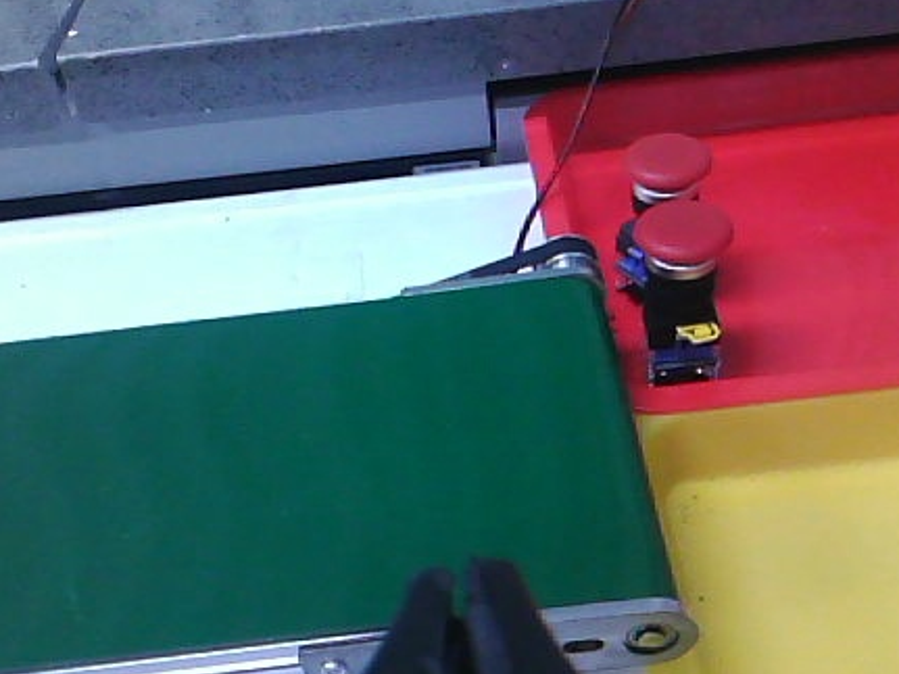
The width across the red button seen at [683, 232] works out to 37 millimeters.
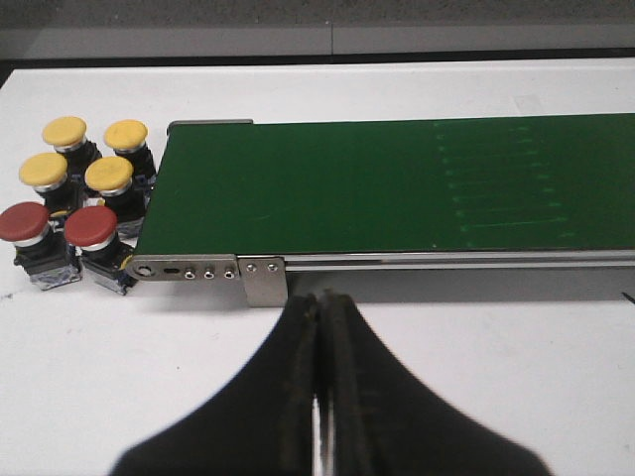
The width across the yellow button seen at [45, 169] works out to 37 millimeters.
